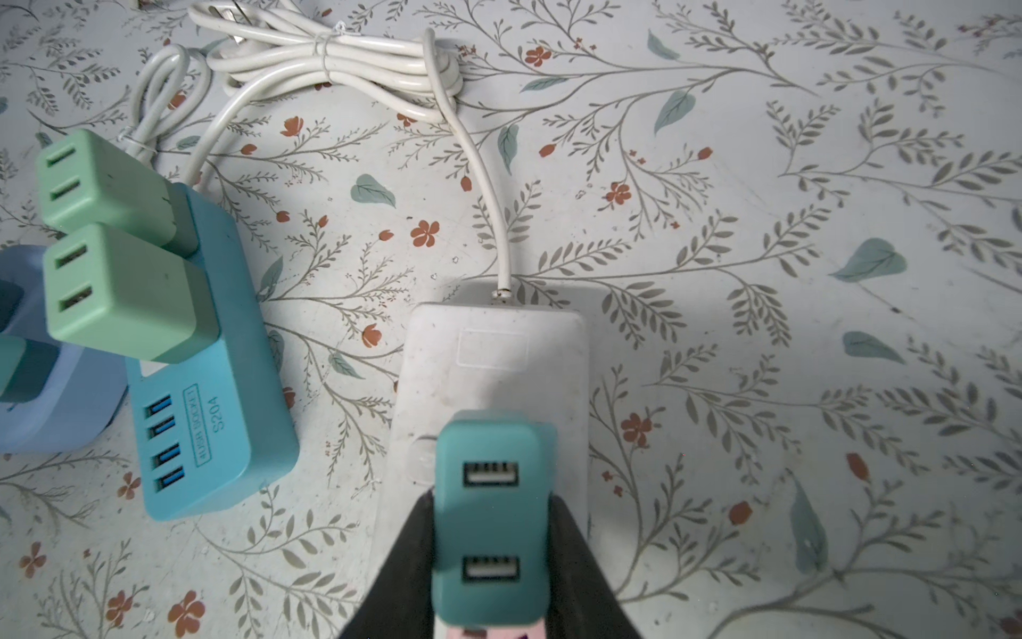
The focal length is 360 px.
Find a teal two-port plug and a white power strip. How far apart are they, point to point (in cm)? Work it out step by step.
Teal two-port plug: at (495, 451), depth ~ 8.3 cm
White power strip: at (487, 358), depth ~ 14.7 cm
Difference in the image plane ~ 1.3 cm
Depth difference = 14.7 - 8.3 = 6.4 cm
Distance = sqrt(difference in the image plane**2 + depth difference**2) = sqrt(1.3**2 + 6.4**2) = 6.5 cm
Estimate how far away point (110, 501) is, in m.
0.182
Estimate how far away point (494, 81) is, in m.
0.228
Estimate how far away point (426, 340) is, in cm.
15.3
